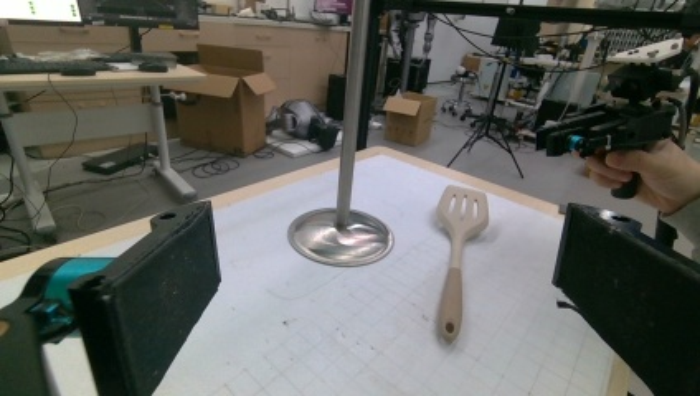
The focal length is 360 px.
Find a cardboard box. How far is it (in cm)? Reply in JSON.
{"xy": [222, 111], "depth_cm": 231.2}
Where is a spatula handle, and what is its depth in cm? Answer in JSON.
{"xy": [451, 304], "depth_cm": 37.9}
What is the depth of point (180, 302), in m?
0.072
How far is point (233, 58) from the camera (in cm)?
239.0
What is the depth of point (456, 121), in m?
3.907
